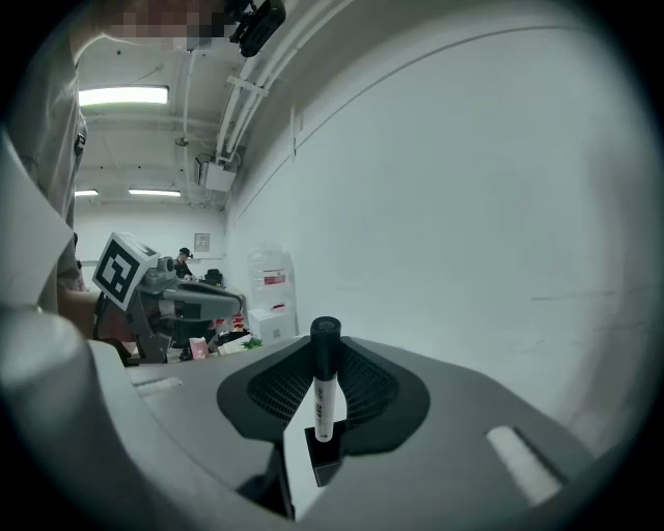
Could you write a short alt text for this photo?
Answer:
A fisheye view from a gripper holding a marker in a white-walled room, with a person working in the background.
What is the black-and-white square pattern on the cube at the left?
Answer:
A fiducial marker tag
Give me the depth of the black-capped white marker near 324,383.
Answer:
about 9.6 centimetres
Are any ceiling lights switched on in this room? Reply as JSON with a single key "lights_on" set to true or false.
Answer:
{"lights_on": true}
